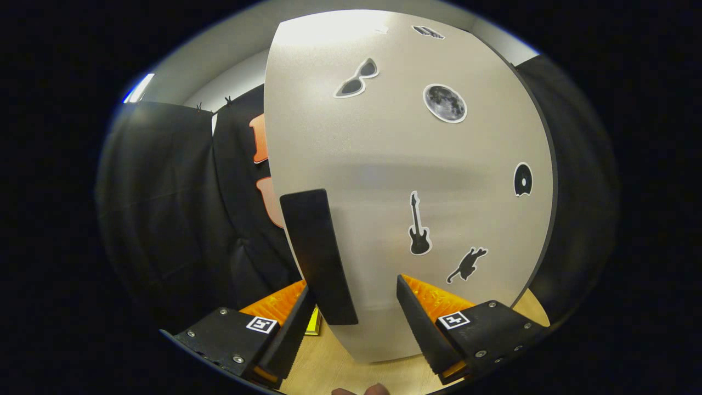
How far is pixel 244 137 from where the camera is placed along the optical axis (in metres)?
0.693

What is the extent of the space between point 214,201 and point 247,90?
73.2cm

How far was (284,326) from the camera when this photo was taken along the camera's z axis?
7.2 centimetres

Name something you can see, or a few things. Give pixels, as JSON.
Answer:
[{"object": "moon", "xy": [445, 103]}, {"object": "shoe cabinet door", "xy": [406, 181]}, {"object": "cat", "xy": [467, 264]}, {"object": "black handle", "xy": [318, 255]}, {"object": "guitar", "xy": [419, 241]}]

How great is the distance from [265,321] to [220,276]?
0.920m

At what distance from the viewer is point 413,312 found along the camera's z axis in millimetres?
98

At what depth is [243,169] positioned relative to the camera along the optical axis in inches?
28.56

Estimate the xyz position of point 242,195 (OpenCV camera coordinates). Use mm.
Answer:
(-552, -51, 752)

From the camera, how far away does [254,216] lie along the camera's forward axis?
2.500 ft

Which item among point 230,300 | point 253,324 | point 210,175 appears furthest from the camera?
point 210,175

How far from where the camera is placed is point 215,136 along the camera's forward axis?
72.7 centimetres

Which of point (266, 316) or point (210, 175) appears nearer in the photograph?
point (266, 316)

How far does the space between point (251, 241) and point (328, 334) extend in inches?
24.66

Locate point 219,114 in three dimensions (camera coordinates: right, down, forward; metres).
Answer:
(-0.834, -0.633, 0.713)

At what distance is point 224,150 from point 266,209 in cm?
47.4

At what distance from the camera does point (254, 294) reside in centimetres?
73.9

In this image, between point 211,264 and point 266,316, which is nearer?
point 266,316

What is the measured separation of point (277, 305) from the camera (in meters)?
0.095
